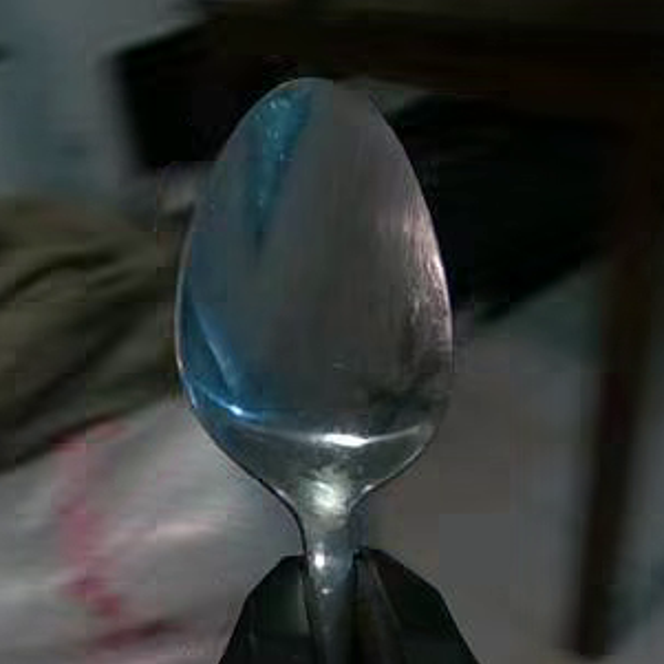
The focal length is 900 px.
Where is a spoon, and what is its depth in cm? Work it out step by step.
Position in the image: (314, 305)
Opposite edges: (217, 443), (446, 393)
Size in pixels = √((446 - 217)² + (443 - 393)²) = 234 px
Real size ≈ 3.4 cm
Distance = focal length × real size / size in pixels = 900 × 3.4 / 234 = 13.1 cm
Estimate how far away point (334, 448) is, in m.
0.123
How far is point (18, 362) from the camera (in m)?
1.044
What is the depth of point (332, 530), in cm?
11.7
